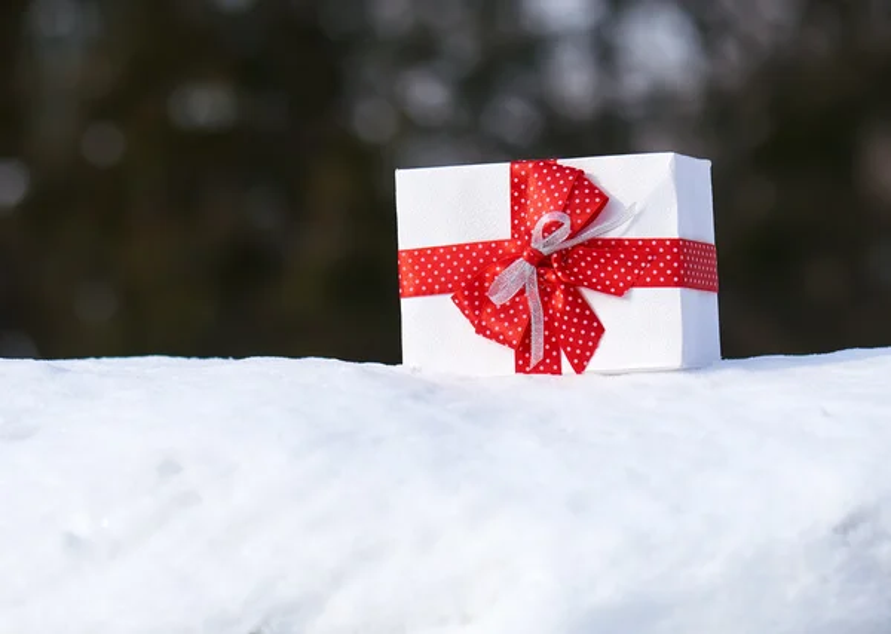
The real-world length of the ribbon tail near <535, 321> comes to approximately four centimetres.
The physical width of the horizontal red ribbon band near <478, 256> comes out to two centimetres.
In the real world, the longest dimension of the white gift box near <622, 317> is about sixteen centimetres.
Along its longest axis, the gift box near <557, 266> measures fifteen centimetres.
